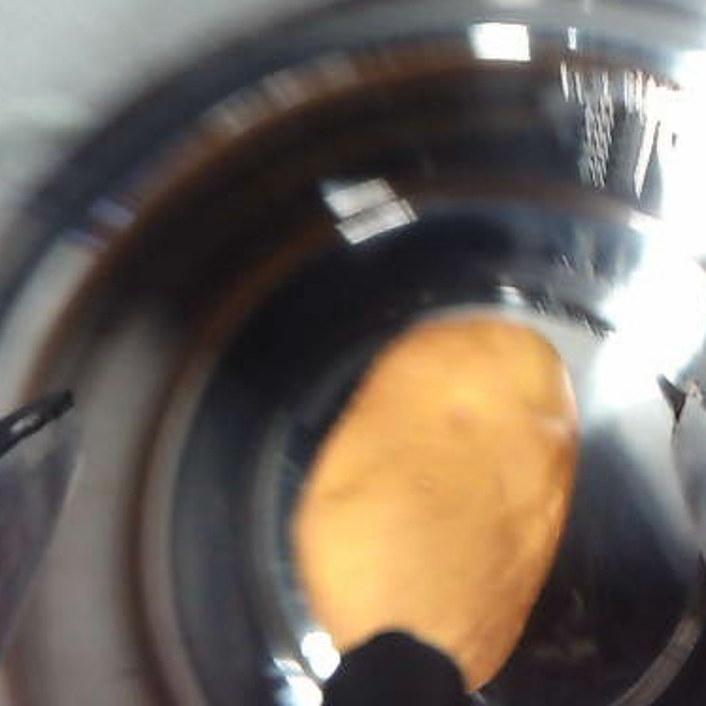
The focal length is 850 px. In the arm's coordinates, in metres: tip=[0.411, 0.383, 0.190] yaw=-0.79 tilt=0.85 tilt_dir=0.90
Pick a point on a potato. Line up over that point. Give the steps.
Potato: at (433, 506)
Where the gripper would land: (410, 485)
Error right in the image ≈ 0.004 m
Error up in the image ≈ -0.004 m
Image right, in the arm's axes = (cos(yaw), sin(yaw)) = (cos(-0.79), sin(-0.79)) = (0.704, -0.710)
Image up, in the arm's axes = (-sin(yaw), cos(yaw)) = (0.710, 0.704)
Move = error right × image right + error up × image up = 0.004 × (0.704, -0.710) + (-0.004) × (0.710, 0.704) = (0.000, -0.006) m
Target = tip + move = (0.411, 0.383) + (0.000, -0.006) = (0.411, 0.377) m
Length of the move = √(0.000² + (-0.006)²) = 0.006 m
Already lined up (within 0.02 m)? 0.006 < 0.02, so yes
